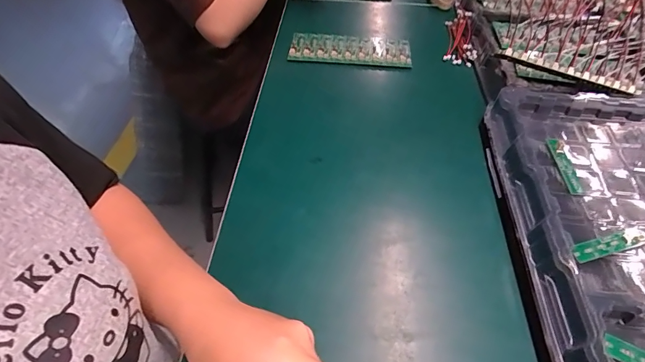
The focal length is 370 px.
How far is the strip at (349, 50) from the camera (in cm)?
60.1
